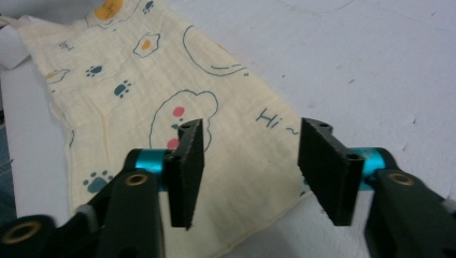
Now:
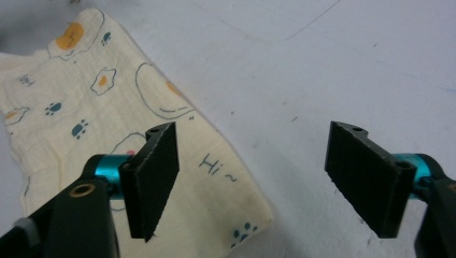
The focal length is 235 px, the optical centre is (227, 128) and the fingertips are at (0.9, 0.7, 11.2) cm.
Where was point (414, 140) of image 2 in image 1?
out of view
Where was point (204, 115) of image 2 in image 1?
[258, 74]
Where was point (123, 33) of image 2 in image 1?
[165, 3]
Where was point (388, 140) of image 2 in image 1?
out of view
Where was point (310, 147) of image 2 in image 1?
[371, 106]
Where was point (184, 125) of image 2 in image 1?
[239, 80]
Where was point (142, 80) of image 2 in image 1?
[190, 40]
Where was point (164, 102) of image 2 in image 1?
[215, 60]
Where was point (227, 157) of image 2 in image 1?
[286, 112]
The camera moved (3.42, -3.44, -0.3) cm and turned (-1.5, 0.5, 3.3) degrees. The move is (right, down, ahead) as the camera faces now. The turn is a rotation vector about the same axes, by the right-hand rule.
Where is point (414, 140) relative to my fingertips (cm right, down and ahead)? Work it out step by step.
Match in image 1: out of view, so can't triangulate
Estimated depth ≈ 13.4 cm
Right of the camera = (x - centre x) · depth / focal length = (414 - 227) · 13.4 / 235 = 10.7 cm
Down from the camera = (y - centre y) · depth / focal length = (140 - 128) · 13.4 / 235 = 0.7 cm
Offset = (right, down, depth) - fingertips = (10.7, 0.7, 13.4) - (0.9, 0.7, 11.2) = (9.8, 0.0, 2.2) cm
Is that point where the fingertips would close? no
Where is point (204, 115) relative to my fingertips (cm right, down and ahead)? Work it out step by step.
Match in image 1: (258, 74)
Lens distortion: small
Without the rotation = (258, 74) rotated by (1.5, -0.5, -3.3) degrees = (253, 66)
Shift in x = 253 - 204 = 49 px
Pixels from centre = 253 - 227 = 26 px
Depth = (focal length · move right - pixels from centre · move ahead) / shift = (235 · 3.42 - 26 · (-0.3)) / 49 = (803.7 - (-7.8)) / 49 = 811.5 / 49 = 16.6 cm
Right of the camera = (x - centre x) · depth / focal length = (204 - 227) · 16.6 / 235 = -1.6 cm
Down from the camera = (y - centre y) · depth / focal length = (115 - 128) · 16.6 / 235 = -0.9 cm
Offset = (right, down, depth) - fingertips = (-1.6, -0.9, 16.6) - (0.9, 0.7, 11.2) = (-2.5, -1.6, 5.4) cm
Is that point where the fingertips would close? no
